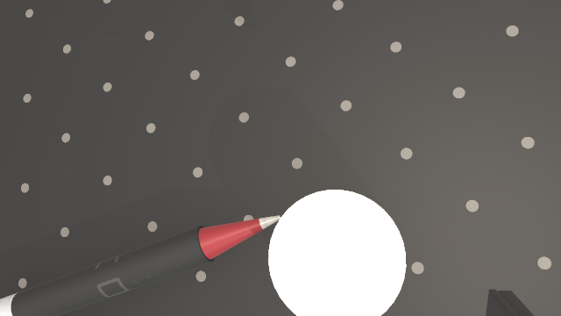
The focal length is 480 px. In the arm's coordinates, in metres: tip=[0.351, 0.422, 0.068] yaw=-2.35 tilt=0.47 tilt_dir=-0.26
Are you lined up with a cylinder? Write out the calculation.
Cylinder: at (337, 256)
Where the gripper would land: (282, 284)
Offset right in the image ~ 0.016 m
Offset up in the image ~ 0.009 m
Image right, in the arm's axes = (cos(yaw), sin(yaw)) = (cos(-2.35), sin(-2.35)) = (-0.703, -0.711)
Image up, in the arm's axes = (-sin(yaw), cos(yaw)) = (0.711, -0.703)
Move = offset right * image right + offset up * image up = 0.016 * (-0.703, -0.711) + 0.009 * (0.711, -0.703) = (-0.005, -0.018) m
Target = tip + move = (0.351, 0.422) + (-0.005, -0.018) = (0.346, 0.404) m
Distance to move = sqrt((-0.005)**2 + (-0.018)**2) = 0.019 m
Lined up (within 0.02 m)? 0.019 < 0.02, so yes
